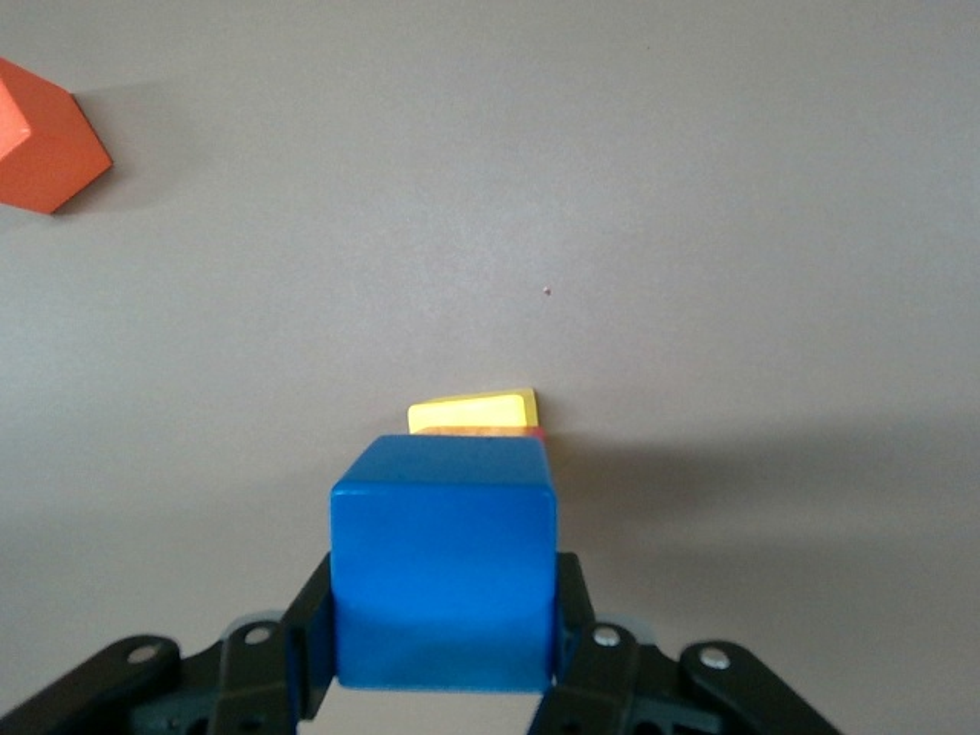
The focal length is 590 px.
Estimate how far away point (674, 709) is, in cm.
10.2
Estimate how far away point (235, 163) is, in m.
0.309
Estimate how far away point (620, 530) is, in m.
0.281
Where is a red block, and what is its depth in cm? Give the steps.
Location: (52, 153)
Endpoints: (55, 86), (55, 209)
Apparent size = 209 − 86 = 123 px
True size ≈ 6.2 cm
Distance = focal length × true size ÷ apparent size = 590 × 6.2 ÷ 123 = 29.7 cm
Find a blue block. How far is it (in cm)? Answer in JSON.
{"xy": [444, 527], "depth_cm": 12.7}
